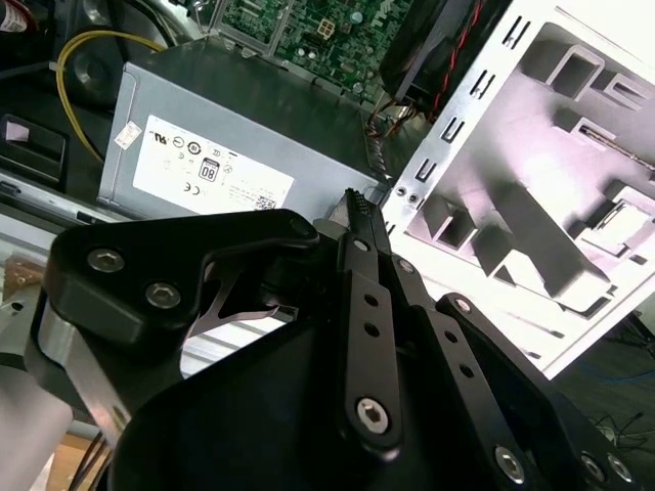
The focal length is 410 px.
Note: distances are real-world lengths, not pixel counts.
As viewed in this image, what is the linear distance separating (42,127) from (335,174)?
15.4 cm

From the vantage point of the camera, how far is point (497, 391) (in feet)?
0.328

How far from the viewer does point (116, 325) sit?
70 millimetres

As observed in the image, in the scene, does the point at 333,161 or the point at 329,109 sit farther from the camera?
the point at 329,109

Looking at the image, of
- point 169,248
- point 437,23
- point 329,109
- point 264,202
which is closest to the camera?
point 169,248

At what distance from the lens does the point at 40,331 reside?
0.080 meters

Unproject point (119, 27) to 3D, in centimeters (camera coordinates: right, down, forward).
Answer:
(-16.1, -16.8, 31.2)

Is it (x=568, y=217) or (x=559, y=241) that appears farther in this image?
(x=568, y=217)

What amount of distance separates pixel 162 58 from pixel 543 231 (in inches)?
11.25

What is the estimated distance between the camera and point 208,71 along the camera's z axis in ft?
0.749

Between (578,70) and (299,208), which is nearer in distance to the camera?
(299,208)

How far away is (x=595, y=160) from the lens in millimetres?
357

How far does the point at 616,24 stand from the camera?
29.8cm

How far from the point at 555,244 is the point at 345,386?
27.6 cm

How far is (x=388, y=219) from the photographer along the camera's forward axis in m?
0.208

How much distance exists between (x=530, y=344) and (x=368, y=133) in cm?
36.7

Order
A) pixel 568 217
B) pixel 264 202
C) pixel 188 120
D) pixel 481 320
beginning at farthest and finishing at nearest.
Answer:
pixel 568 217
pixel 264 202
pixel 188 120
pixel 481 320

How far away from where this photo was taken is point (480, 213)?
1.284ft

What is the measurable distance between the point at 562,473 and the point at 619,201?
0.371 metres

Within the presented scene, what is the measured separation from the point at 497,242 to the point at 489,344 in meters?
0.305

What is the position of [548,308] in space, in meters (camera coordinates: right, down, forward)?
(0.252, 0.075, 0.458)

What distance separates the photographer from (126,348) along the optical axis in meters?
0.071

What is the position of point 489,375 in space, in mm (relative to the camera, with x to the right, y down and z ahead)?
(42, 34, 103)
